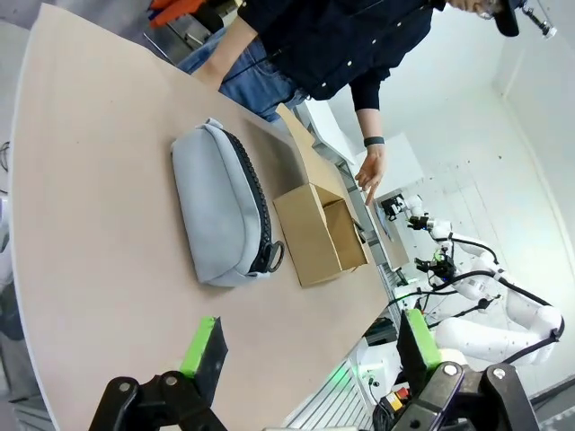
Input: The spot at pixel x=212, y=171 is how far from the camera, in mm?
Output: roughly 396mm
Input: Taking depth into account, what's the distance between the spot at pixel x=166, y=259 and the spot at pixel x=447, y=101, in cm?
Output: roughly 365.6cm
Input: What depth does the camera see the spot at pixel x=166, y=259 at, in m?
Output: roughly 0.345m
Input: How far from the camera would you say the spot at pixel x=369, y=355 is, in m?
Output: roughly 1.023m
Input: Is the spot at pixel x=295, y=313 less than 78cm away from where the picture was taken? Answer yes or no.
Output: yes
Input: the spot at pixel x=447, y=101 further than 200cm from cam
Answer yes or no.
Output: yes
